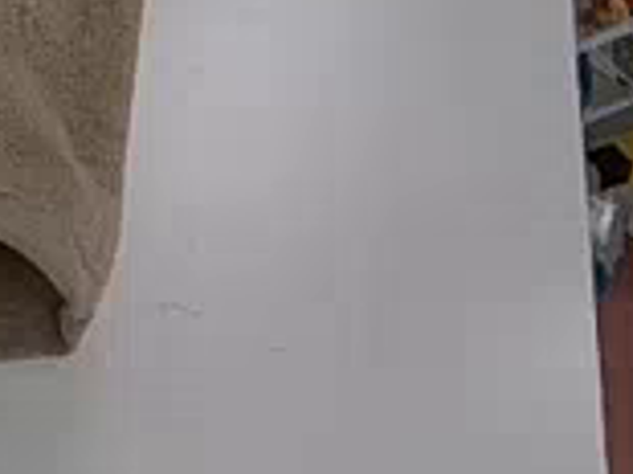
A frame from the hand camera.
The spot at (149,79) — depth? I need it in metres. Roughly 0.331 metres
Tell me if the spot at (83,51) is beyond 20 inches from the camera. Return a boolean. False
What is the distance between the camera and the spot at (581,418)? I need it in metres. Roughly 0.515 metres
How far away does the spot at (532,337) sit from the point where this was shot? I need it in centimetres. Roughly 49.6 centimetres
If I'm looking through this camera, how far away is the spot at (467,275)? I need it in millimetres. Roughly 462 millimetres
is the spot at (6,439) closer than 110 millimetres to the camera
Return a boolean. False
